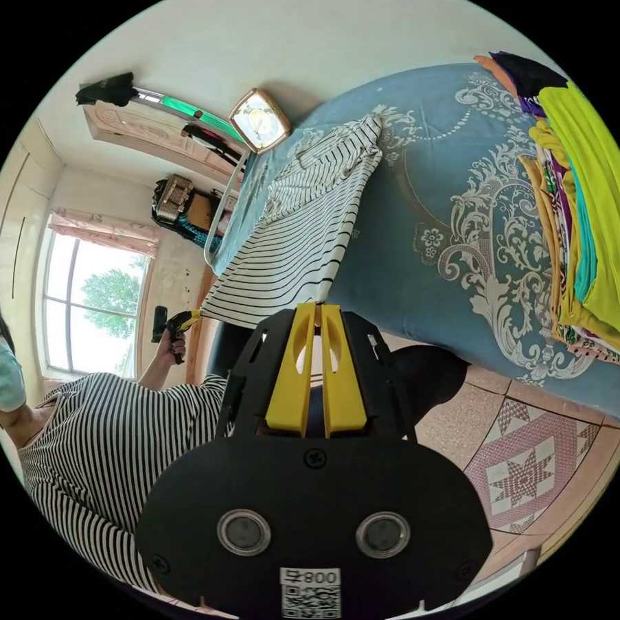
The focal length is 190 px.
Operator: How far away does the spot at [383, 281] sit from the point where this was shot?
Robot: 40.6 centimeters.
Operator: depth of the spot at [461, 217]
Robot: 29.8 centimeters.
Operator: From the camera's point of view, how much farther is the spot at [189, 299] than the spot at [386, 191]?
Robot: 307.7 centimeters.
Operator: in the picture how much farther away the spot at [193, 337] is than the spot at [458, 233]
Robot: 339.6 centimeters.
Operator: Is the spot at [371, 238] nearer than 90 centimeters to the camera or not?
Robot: Yes.
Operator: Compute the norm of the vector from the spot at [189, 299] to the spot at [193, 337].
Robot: 81.5 centimeters.
